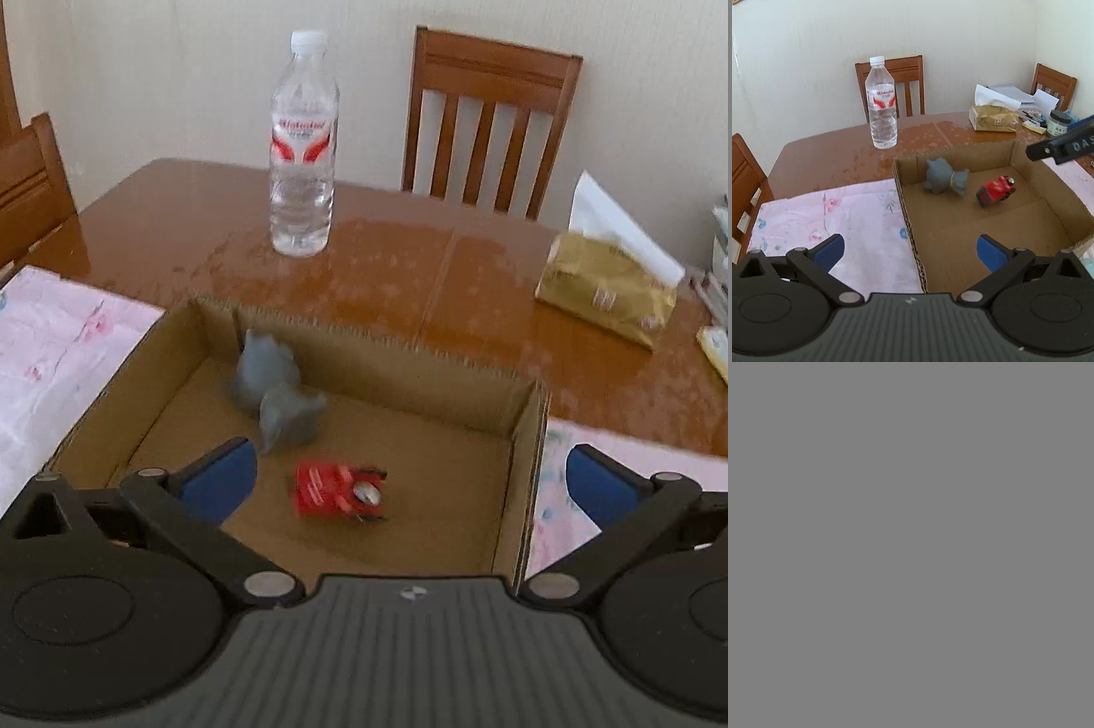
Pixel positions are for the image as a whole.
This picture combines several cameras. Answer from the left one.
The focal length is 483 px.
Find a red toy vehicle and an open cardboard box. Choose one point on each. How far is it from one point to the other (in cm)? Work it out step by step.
Red toy vehicle: pixel (339, 489), depth ≈ 23.8 cm
Open cardboard box: pixel (526, 473), depth ≈ 24.7 cm
Difference across the image ≈ 9.9 cm
Depth difference = 24.7 − 23.8 = 0.9 cm
Distance = √(difference across the image² + depth difference²) = √(9.9² + 0.9²) = 9.9 cm
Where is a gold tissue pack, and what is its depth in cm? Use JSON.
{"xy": [607, 288], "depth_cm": 41.3}
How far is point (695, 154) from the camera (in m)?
1.008
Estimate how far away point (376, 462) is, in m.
0.304
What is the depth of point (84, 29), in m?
1.073
